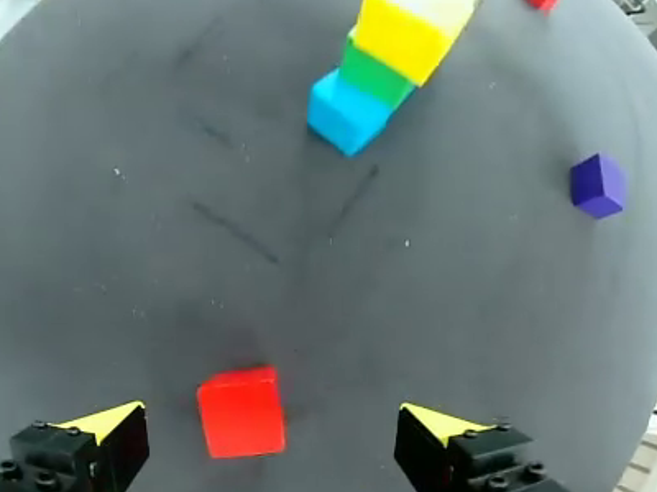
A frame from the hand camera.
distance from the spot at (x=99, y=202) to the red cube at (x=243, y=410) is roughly 12.8 cm
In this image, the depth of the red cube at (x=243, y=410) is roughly 11.4 cm.
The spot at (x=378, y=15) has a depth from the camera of 9.7 cm.
